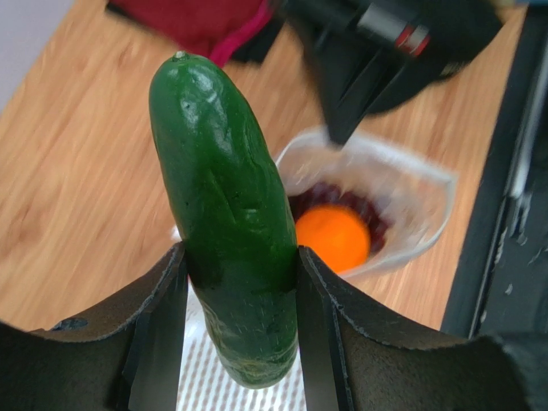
the green cucumber at (229, 204) span across = 0.040 m
